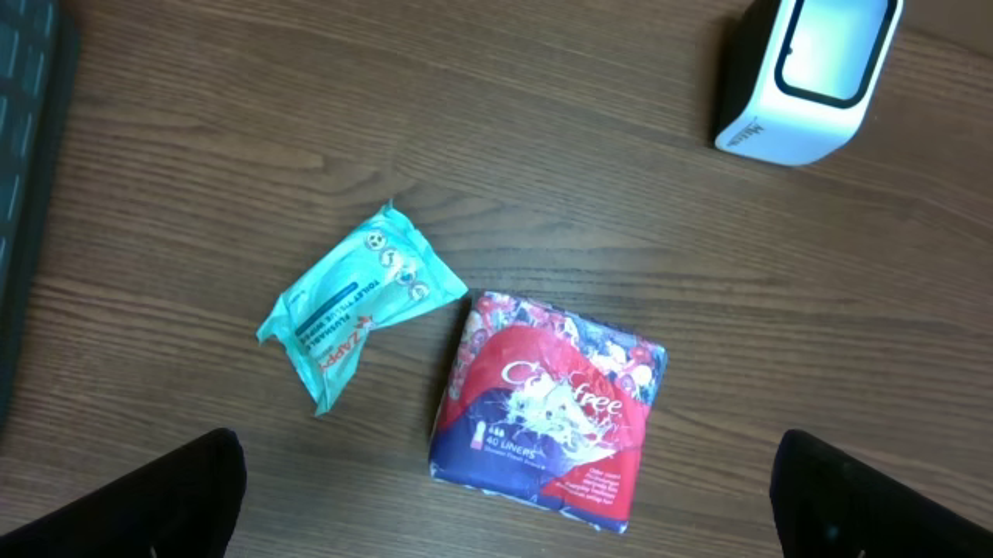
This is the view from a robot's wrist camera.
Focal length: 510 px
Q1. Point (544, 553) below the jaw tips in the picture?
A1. yes

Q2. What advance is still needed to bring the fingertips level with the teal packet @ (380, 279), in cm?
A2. 22.6

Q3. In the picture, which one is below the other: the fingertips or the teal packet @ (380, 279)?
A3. the fingertips

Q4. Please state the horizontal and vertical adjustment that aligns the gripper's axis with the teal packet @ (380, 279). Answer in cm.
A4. left: 7.6, then down: 7.2

